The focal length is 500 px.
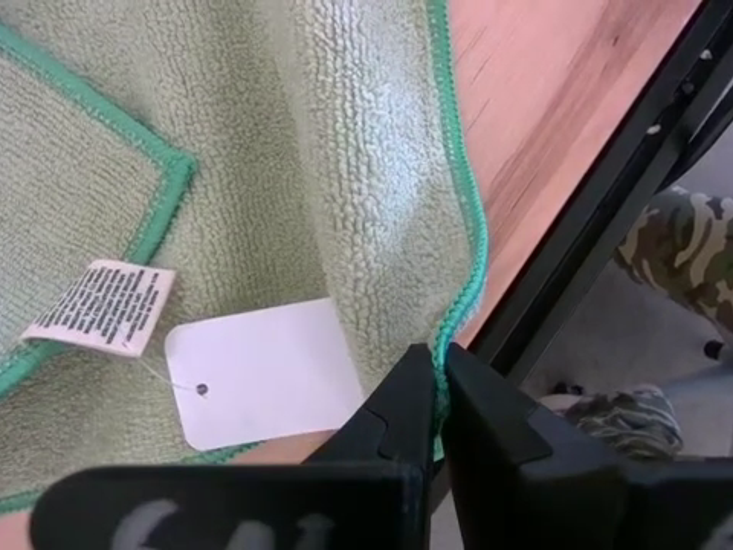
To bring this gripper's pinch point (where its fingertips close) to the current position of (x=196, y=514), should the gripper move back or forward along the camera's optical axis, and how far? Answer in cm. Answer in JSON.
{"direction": "back", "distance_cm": 7.3}

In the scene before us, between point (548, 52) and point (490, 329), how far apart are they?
0.087m

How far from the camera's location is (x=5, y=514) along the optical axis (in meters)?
0.146

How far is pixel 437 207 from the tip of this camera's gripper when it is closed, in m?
0.048

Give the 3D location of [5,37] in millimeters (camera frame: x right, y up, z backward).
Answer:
(-99, 65, -140)

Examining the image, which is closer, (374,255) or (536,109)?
(374,255)

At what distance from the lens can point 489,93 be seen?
5.90 inches

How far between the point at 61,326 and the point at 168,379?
32 mm

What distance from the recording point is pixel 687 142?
5.96 inches

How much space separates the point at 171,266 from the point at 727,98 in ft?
0.564

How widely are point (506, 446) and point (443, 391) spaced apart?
0.088ft

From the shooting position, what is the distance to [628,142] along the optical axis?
0.152 meters

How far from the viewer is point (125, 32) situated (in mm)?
142

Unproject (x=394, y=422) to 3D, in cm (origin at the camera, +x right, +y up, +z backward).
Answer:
(0.4, -2.1, -6.9)

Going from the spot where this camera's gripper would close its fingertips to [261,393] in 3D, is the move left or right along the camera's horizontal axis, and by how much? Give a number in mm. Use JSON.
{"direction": "left", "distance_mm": 45}

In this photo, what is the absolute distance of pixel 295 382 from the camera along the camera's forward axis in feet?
0.484

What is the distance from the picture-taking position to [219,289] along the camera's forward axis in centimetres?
14.6

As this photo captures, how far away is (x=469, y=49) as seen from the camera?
14.8cm

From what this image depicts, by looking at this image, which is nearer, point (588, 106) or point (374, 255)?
point (374, 255)

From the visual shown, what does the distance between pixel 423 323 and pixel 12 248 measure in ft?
0.388

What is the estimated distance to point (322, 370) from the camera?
14.7cm

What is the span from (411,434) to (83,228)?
0.123 metres

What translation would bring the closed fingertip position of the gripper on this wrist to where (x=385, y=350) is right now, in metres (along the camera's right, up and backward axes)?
(-0.010, 0.001, -0.016)

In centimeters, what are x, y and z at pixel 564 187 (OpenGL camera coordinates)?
(6.2, 2.8, -15.3)
